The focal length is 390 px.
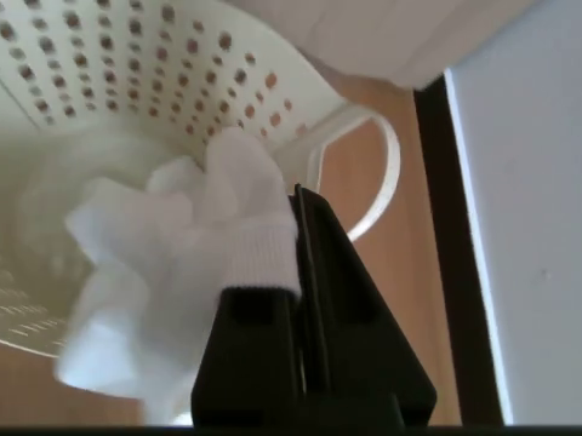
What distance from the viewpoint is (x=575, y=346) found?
0.590m

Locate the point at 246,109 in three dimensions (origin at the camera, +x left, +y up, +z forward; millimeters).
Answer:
(59, 143, 518)

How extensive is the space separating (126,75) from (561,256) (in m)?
0.683

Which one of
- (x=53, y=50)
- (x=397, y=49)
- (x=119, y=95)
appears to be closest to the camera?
(x=53, y=50)

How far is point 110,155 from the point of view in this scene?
58.7cm

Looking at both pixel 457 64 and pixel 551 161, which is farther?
pixel 457 64

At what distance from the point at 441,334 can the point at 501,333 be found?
0.116 m

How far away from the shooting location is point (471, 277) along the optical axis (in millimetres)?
757

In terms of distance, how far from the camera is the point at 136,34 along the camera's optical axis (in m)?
0.474

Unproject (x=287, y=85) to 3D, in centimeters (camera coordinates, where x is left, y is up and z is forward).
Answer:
(0.5, 15.3, 45.8)

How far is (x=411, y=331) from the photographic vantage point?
0.769 metres

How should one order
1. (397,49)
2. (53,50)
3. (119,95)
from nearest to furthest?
(53,50) < (119,95) < (397,49)

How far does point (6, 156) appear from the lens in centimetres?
48.0

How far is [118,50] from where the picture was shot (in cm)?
49.1

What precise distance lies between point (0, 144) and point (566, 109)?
0.789 meters

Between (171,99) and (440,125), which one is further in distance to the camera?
(440,125)

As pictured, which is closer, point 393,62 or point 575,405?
point 575,405

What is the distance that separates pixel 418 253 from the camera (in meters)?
0.823

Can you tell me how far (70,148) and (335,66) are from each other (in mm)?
545

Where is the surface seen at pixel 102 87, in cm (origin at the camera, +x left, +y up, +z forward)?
(26.7, 18.5, 53.7)

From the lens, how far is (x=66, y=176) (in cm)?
54.9

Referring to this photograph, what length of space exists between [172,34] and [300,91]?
0.179 meters

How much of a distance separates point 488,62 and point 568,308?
444 millimetres
